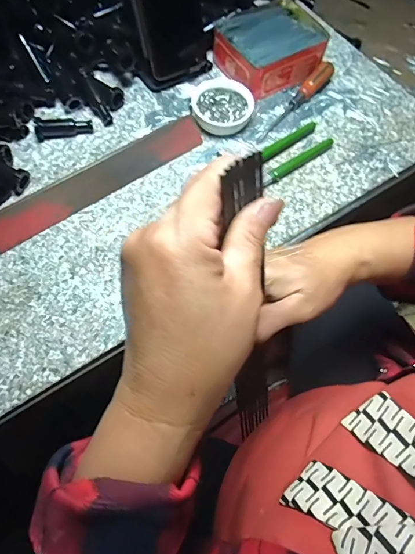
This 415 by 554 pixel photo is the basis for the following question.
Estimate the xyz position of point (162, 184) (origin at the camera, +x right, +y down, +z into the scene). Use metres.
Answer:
(-0.052, -0.106, 0.442)

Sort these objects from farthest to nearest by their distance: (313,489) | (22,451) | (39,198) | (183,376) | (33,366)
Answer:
(22,451) > (39,198) > (33,366) > (313,489) > (183,376)

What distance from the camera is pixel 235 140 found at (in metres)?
0.48

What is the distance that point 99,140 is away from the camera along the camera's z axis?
0.47m

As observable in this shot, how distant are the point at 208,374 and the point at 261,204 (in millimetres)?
89

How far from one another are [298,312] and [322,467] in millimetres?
111

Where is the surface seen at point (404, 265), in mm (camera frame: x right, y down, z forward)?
(164, -10, 322)

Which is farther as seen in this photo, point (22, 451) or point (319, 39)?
point (22, 451)

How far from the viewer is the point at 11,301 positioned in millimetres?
374

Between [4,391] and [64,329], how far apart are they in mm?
73

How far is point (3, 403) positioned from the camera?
334mm

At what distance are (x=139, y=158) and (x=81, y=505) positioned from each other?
1.180ft

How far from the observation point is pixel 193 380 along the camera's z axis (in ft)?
0.53

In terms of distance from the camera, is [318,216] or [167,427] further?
[318,216]

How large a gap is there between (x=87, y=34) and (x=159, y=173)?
20.0 centimetres

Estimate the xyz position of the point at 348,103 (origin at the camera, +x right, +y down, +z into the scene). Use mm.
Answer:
(185, -227, 511)

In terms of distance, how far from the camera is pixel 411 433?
0.841 feet

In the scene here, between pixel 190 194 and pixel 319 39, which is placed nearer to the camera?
pixel 190 194

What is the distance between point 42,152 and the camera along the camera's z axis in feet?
1.49

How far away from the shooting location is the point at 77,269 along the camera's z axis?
392 mm

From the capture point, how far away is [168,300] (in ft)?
0.52

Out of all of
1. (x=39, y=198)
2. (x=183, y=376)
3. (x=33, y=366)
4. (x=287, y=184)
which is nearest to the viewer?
(x=183, y=376)

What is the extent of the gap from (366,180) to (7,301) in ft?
1.37
